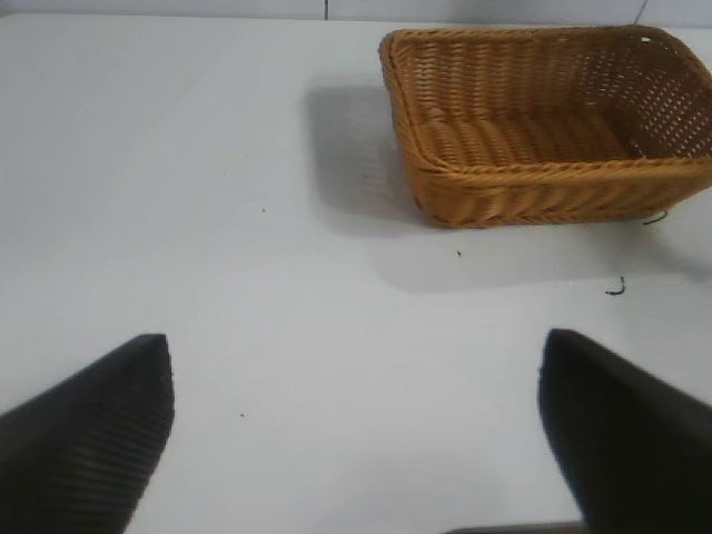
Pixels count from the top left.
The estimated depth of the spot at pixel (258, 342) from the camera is 40.4cm.
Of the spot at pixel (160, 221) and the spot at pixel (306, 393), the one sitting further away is the spot at pixel (160, 221).
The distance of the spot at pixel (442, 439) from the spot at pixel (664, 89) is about 36.9cm.
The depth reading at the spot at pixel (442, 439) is 37.0cm.
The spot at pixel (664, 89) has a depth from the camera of 51.1cm.
